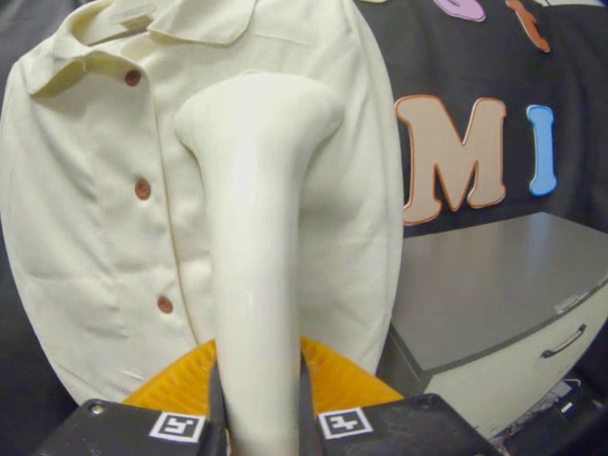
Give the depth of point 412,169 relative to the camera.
Relative to the camera, point 412,169 sits at a depth of 57.3 centimeters.
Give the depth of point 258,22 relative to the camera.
Relative to the camera, point 258,22 sits at a depth of 17.2 centimeters.
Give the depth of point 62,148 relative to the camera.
Relative to the camera, point 62,148 sits at a depth of 17.7 centimeters.
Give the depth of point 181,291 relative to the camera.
Relative to the camera, point 181,291 sits at a depth of 20.3 centimeters.
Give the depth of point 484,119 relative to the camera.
Relative to the camera, point 484,119 sits at a depth of 56.7 centimeters.
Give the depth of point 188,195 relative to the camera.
Relative to the camera, point 188,195 sits at a depth of 19.5 centimeters.
